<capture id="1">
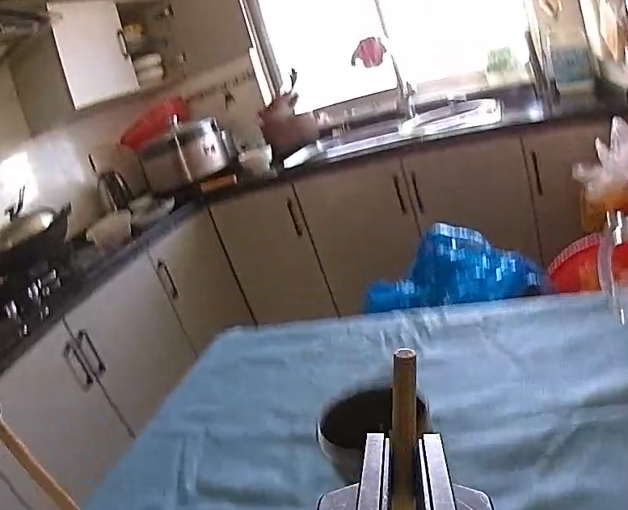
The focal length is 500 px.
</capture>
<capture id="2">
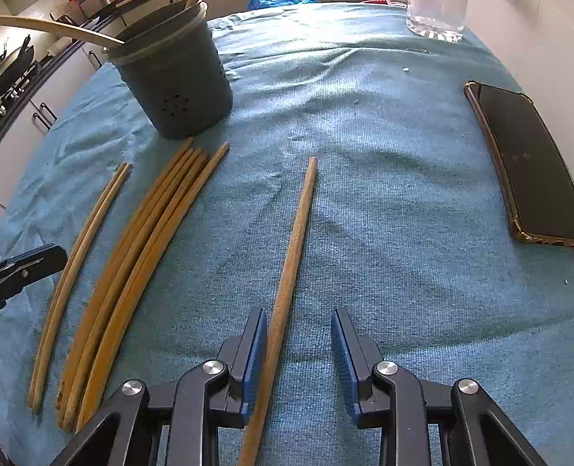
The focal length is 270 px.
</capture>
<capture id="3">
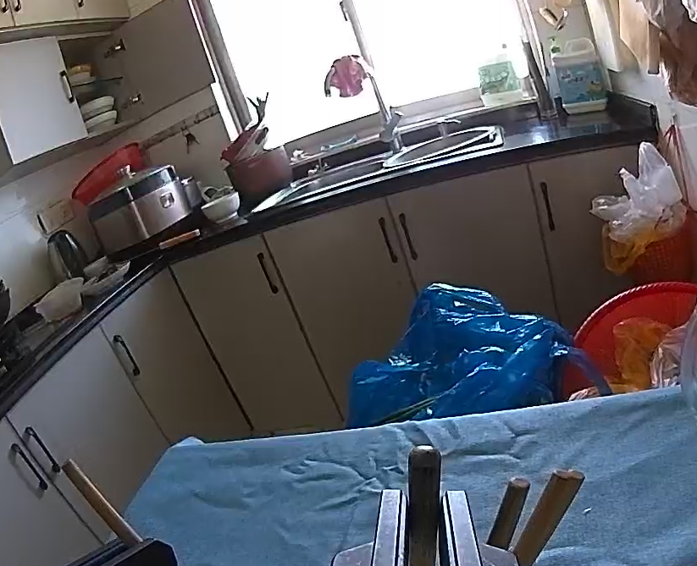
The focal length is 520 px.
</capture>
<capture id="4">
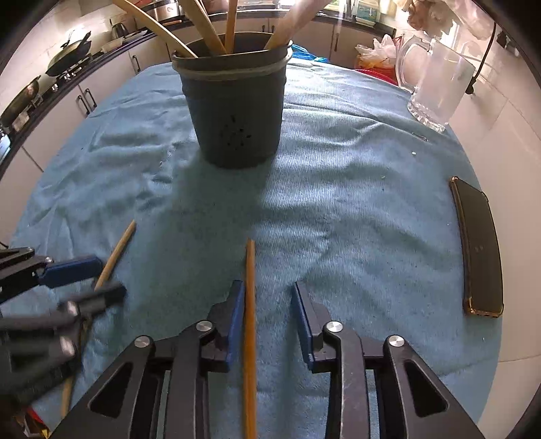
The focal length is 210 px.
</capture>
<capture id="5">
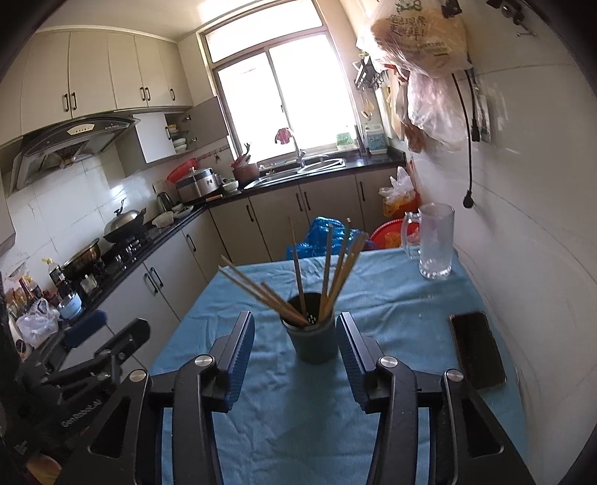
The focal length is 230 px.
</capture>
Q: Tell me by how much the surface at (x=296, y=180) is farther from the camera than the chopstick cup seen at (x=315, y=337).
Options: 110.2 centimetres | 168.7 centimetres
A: 110.2 centimetres
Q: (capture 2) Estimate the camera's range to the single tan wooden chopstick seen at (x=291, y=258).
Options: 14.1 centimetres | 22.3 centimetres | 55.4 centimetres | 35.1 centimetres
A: 14.1 centimetres
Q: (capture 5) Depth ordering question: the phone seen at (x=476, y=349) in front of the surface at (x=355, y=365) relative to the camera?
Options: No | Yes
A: No
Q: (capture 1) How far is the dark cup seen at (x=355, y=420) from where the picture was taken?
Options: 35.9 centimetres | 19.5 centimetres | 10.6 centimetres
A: 35.9 centimetres
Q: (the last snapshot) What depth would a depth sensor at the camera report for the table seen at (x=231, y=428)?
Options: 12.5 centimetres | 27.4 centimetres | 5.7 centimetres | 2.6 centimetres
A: 27.4 centimetres
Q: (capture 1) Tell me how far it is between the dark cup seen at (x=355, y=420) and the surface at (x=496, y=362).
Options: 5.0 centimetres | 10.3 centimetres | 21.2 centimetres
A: 21.2 centimetres
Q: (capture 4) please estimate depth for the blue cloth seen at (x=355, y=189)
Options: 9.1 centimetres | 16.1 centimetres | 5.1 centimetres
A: 16.1 centimetres
